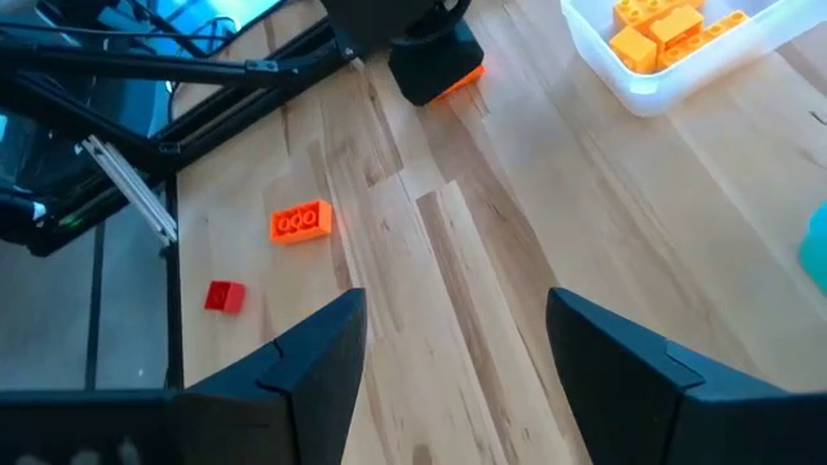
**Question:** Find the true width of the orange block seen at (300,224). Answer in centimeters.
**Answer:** 3.8

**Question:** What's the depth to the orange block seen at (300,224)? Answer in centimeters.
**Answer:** 43.1

